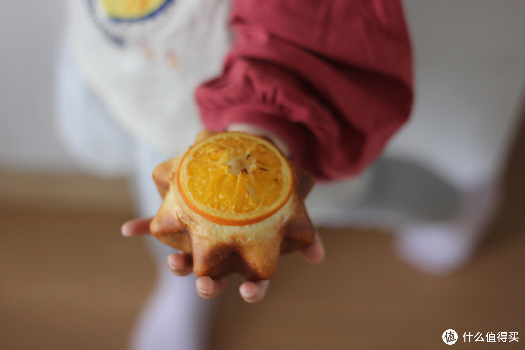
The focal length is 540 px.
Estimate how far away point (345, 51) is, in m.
0.347
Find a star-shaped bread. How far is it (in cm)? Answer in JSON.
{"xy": [230, 233], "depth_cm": 28.6}
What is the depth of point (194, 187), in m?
0.290
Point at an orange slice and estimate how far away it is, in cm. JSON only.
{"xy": [235, 178], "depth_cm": 28.9}
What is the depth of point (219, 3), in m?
0.410
